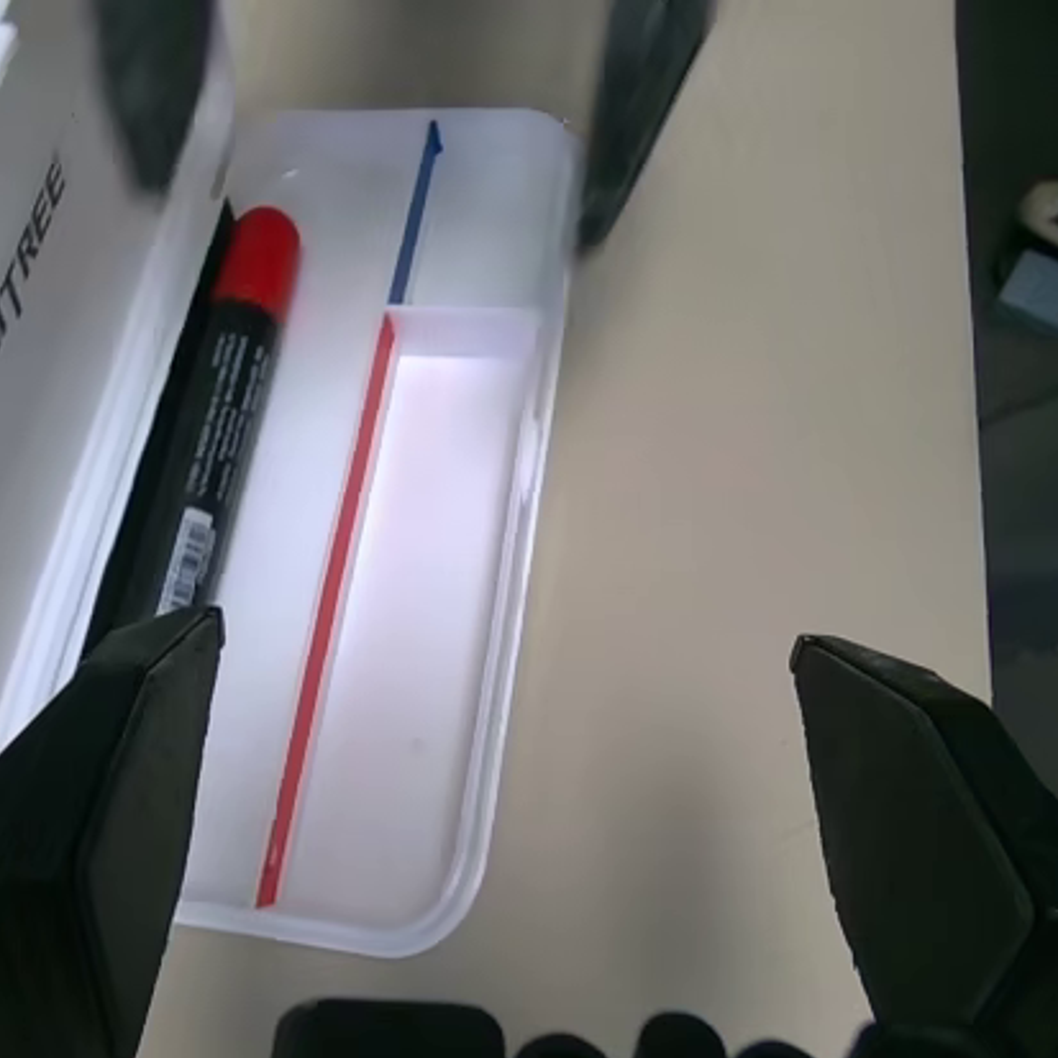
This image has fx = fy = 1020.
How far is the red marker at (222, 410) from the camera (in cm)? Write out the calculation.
Physical span ≈ 1.6 cm
Edges: (185, 401), (256, 420)
Span in the image = √((256 − 185)² + (420 − 401)²) = 73 px
Depth = focal length × physical span / span in the image = 1020 × 1.6 / 73 = 22.4 cm
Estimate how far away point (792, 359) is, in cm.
22.2
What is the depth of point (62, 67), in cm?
17.9
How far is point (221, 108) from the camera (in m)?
0.245
